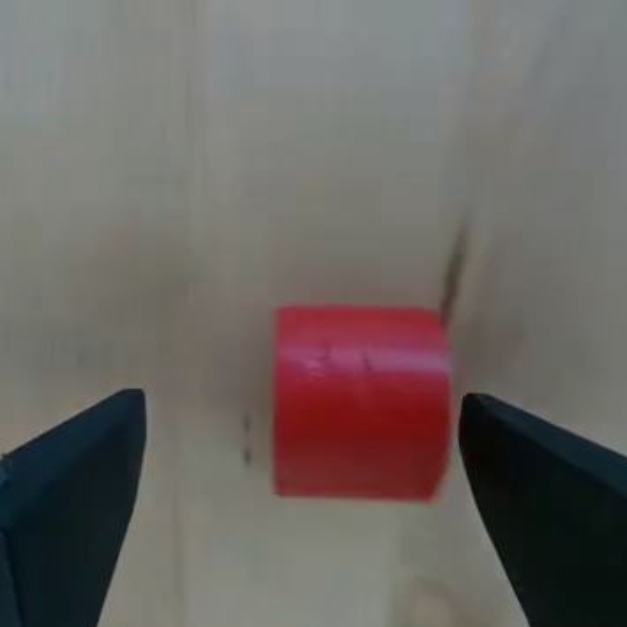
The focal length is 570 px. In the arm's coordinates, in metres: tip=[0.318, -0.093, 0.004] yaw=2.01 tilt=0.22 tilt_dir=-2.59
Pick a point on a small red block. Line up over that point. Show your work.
Small red block: at (361, 405)
Where the gripper would land: (298, 423)
Offset right in the image ≈ 0.011 m
Offset up in the image ≈ 0.006 m
Image right, in the arm's axes = (cos(yaw), sin(yaw)) = (cos(2.01), sin(2.01)) = (-0.425, 0.905)
Image up, in the arm's axes = (-sin(yaw), cos(yaw)) = (-0.905, -0.425)
Move = offset right · image right + offset up · image up = 0.011 · (-0.425, 0.905) + 0.006 · (-0.905, -0.425) = (-0.010, 0.007) m
Target = tip + move = (0.318, -0.093) + (-0.010, 0.007) = (0.308, -0.086) m
Length of the move = √((-0.010)² + 0.007²) = 0.012 m
Lined up before the move (within 0.02 m)? 0.012 < 0.02, so yes
